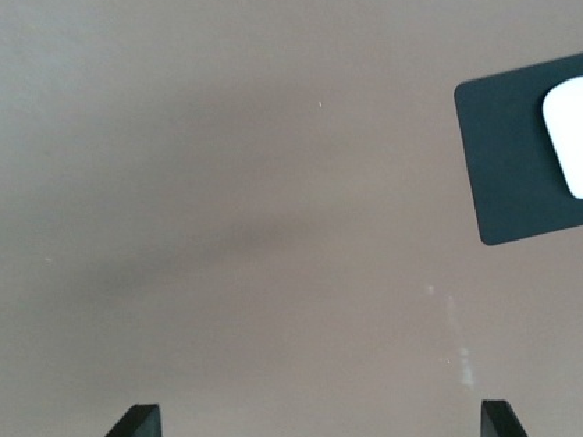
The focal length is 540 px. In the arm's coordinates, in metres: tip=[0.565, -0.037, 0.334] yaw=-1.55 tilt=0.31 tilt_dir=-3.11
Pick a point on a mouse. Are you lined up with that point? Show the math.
Mouse: pixel (580, 114)
Going straight down, the gripper lands at: (342, 127)
Offset right in the picture ≈ 0.204 m
Offset up in the picture ≈ 0.012 m
Picture right, in the arm's axes = (cos(yaw), sin(yaw)) = (cos(-1.55), sin(-1.55)) = (0.021, -1.000)
Picture up, in the arm's axes = (-sin(yaw), cos(yaw)) = (1.000, 0.021)
Move = offset right × picture right + offset up × picture up = 0.204 × (0.021, -1.000) + 0.012 × (1.000, 0.021) = (0.016, -0.204) m
Target = tip + move = (0.565, -0.037) + (0.016, -0.204) = (0.581, -0.241) m
Length of the move = √(0.016² + (-0.204)²) = 0.205 m
Lined up (within 0.02 m)? 0.205 ≥ 0.02, so no
